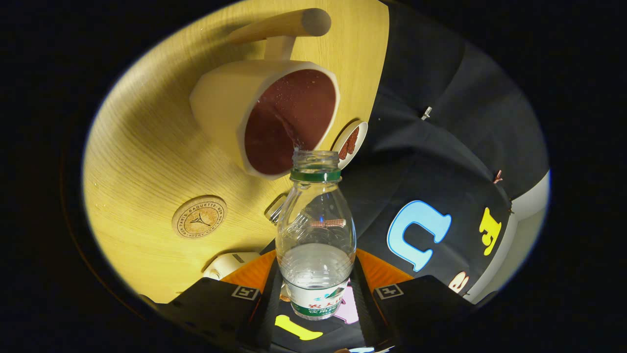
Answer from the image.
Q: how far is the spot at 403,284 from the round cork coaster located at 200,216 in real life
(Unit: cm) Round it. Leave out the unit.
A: 26
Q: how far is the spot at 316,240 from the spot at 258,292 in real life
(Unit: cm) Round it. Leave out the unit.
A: 5
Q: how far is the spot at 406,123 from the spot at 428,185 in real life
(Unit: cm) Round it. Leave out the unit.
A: 41
